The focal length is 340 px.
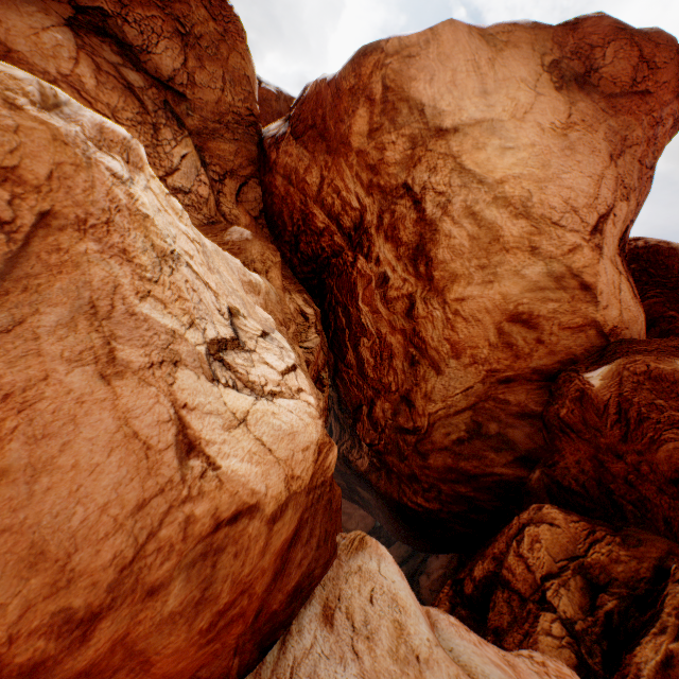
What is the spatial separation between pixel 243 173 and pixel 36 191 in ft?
56.1

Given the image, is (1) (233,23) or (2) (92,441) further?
(1) (233,23)

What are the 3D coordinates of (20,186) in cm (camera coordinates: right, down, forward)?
(-374, -180, 398)

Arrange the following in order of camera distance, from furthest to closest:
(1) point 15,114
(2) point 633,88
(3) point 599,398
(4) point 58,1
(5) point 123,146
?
1. (2) point 633,88
2. (4) point 58,1
3. (3) point 599,398
4. (5) point 123,146
5. (1) point 15,114

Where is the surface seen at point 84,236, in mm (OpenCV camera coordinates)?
(-3391, -1375, 4512)

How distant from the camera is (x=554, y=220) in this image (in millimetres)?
12680

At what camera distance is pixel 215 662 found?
18.8 feet

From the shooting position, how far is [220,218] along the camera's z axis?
56.5 feet

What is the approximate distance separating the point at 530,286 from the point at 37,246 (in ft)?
45.1

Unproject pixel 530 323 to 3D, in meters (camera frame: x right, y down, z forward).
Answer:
(7.27, -0.62, 12.89)

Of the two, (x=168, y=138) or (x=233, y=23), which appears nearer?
(x=168, y=138)

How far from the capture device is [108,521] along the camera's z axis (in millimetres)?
3967

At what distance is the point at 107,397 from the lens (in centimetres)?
423

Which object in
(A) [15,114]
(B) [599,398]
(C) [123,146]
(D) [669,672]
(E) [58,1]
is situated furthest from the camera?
(E) [58,1]

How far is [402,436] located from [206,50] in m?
22.6

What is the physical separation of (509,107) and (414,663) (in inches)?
639

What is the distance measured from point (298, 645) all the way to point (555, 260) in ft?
46.2

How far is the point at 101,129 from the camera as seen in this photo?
17.0 feet

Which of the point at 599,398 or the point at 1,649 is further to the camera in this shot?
the point at 599,398

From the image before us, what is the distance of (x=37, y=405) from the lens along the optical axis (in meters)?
3.75

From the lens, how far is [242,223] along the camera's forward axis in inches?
720

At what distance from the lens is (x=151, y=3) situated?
16.1 meters

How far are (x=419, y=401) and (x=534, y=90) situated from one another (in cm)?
1288
